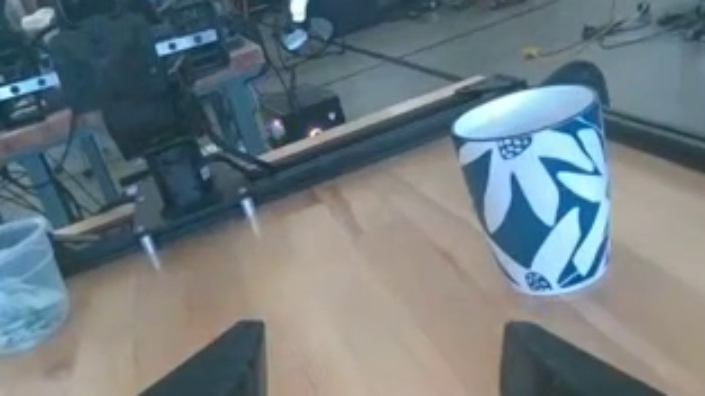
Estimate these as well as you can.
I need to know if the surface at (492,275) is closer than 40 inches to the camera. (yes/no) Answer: yes
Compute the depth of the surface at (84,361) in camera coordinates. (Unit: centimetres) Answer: 54.3 centimetres
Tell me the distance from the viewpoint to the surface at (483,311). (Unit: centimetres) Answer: 44.8 centimetres
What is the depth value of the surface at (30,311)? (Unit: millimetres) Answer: 587 millimetres
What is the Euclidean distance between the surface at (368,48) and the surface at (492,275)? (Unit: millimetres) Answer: 4286 millimetres
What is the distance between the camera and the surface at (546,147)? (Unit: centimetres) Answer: 39.9 centimetres
